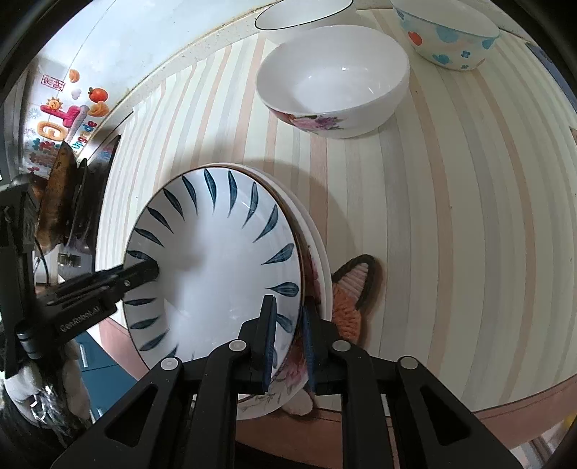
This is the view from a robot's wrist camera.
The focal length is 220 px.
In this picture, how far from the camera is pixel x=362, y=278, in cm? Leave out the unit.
14.4
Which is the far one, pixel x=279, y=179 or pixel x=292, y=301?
pixel x=279, y=179
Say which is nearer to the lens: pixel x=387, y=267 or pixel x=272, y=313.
pixel x=272, y=313
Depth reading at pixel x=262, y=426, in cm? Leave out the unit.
15.1
